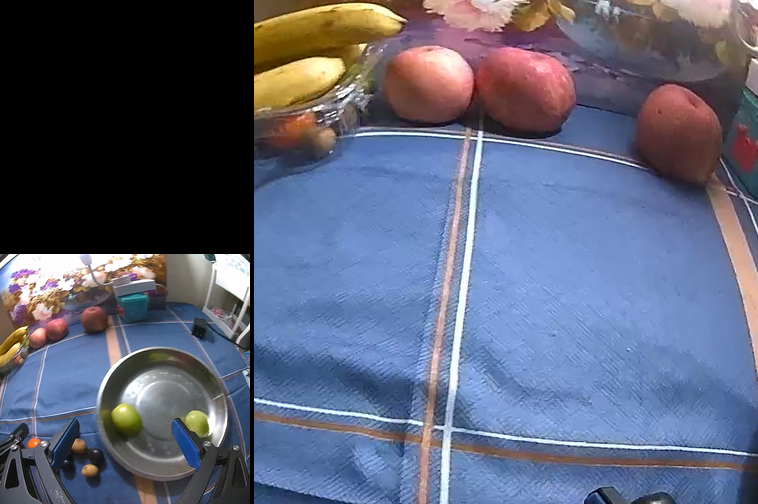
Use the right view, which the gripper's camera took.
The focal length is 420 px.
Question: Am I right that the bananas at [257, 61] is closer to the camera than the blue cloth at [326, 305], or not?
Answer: no

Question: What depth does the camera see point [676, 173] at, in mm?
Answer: 326mm

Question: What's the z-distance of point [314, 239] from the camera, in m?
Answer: 0.243m

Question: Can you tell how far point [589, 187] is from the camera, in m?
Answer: 0.305m

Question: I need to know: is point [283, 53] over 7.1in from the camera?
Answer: yes

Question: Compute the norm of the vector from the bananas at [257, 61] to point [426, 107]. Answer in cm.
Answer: 13.9cm

